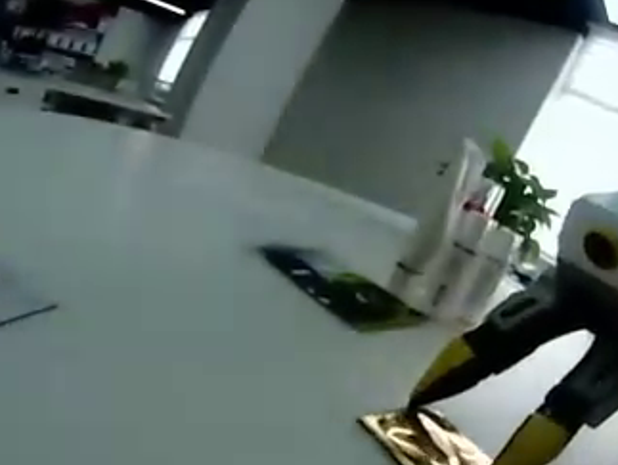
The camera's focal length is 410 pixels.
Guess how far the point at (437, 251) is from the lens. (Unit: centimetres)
40cm
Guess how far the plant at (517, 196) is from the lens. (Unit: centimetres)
99cm
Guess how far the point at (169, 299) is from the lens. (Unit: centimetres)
23cm
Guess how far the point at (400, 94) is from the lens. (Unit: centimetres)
298cm
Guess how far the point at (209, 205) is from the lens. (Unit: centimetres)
49cm
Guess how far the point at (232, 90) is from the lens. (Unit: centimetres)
270cm
